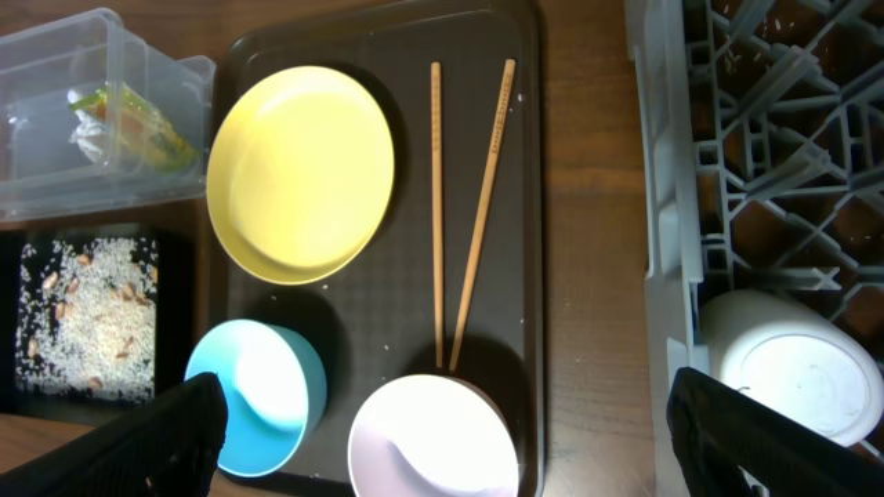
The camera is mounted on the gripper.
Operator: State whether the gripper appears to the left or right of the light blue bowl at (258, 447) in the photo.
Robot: right
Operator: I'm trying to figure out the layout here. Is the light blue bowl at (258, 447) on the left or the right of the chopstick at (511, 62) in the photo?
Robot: left
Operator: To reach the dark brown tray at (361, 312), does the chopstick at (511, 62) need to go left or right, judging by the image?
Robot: left
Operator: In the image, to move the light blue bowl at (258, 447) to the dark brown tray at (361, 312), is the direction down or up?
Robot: up
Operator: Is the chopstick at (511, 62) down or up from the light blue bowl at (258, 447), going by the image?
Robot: up
